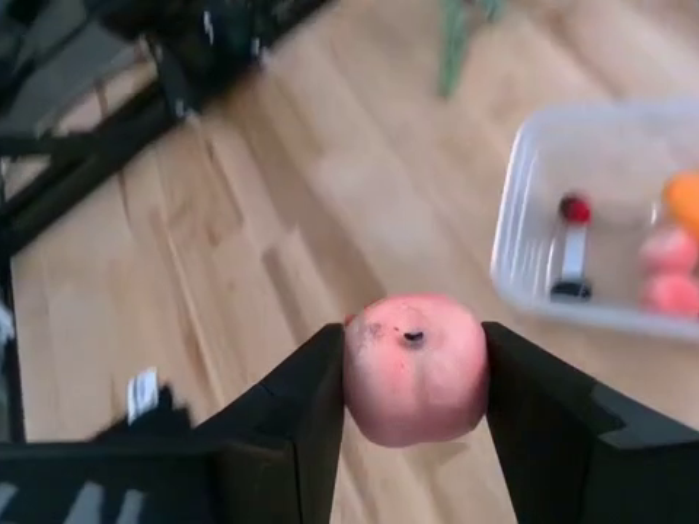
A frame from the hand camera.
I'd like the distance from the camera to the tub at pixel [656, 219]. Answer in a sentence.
The camera is separated from the tub at pixel [656, 219] by 30.3 cm.

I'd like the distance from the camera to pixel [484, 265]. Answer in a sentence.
The camera is separated from pixel [484, 265] by 34.5 cm.

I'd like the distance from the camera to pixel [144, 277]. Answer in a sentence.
The camera is separated from pixel [144, 277] by 49.8 cm.

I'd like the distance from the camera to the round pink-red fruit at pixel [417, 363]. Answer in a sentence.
The camera is separated from the round pink-red fruit at pixel [417, 363] by 8.8 cm.

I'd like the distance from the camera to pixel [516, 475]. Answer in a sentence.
The camera is separated from pixel [516, 475] by 8.2 cm.

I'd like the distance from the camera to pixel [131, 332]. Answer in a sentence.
The camera is separated from pixel [131, 332] by 48.0 cm.

